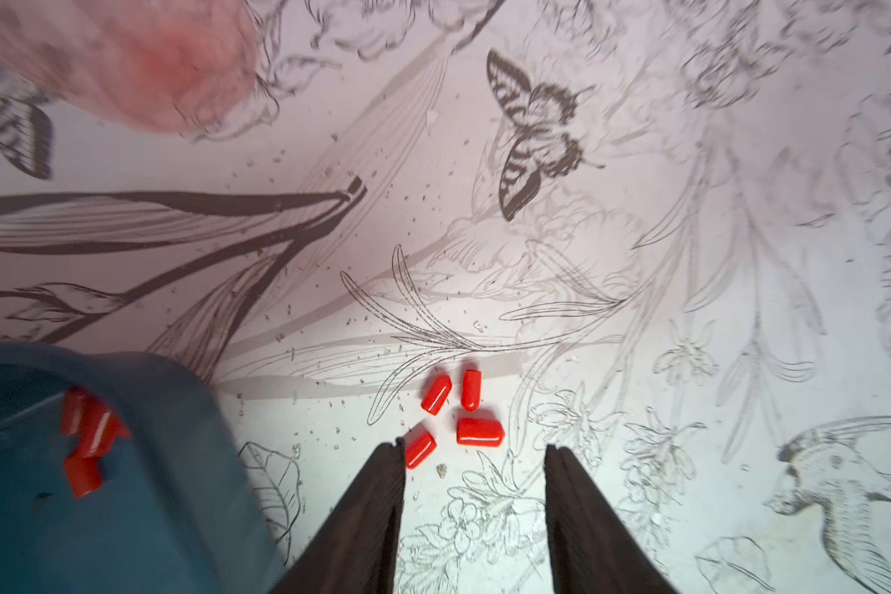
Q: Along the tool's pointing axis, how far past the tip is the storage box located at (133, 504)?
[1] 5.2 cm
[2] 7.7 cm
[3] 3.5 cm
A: 3
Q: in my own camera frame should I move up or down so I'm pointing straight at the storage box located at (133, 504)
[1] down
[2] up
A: 1
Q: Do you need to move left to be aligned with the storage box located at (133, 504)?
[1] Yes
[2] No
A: 1
